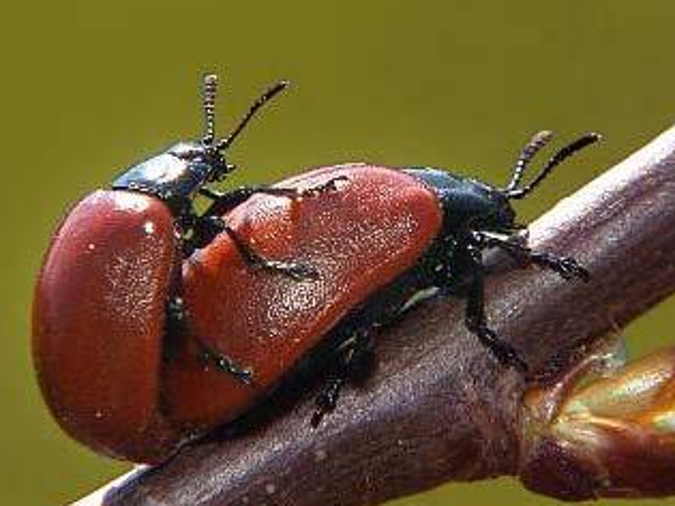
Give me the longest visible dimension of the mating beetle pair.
~1.4 centimetres
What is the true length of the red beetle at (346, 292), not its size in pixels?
~1.3 centimetres
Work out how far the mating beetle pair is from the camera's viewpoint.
~6.7 centimetres
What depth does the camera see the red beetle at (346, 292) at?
~6.7 centimetres
